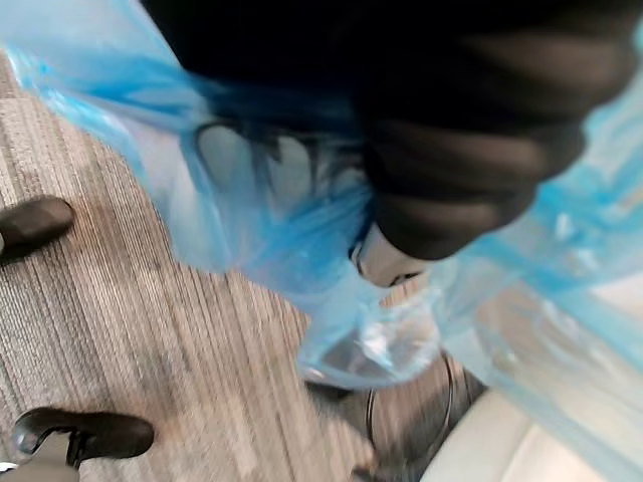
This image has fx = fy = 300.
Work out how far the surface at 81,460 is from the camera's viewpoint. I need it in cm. 44.2
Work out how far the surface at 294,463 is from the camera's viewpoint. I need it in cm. 65.6
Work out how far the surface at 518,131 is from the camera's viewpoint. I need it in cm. 4.8
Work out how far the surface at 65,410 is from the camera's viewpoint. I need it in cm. 45.6
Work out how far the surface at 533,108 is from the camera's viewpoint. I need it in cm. 4.5
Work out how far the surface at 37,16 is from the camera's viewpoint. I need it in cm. 11.3
